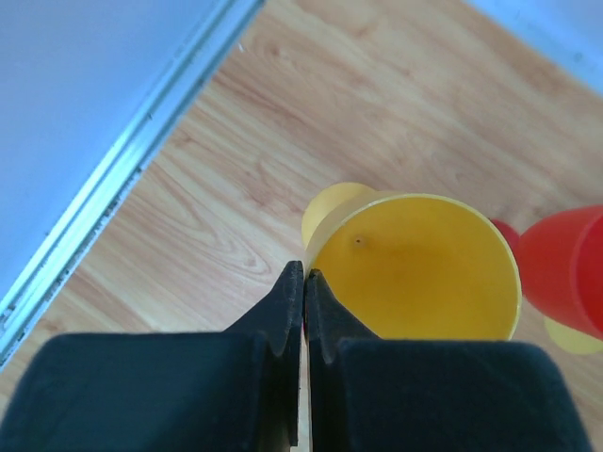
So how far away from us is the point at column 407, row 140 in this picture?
around 359 mm
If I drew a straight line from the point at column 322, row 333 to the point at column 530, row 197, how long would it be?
around 356 mm
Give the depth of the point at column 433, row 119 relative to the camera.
around 360 mm
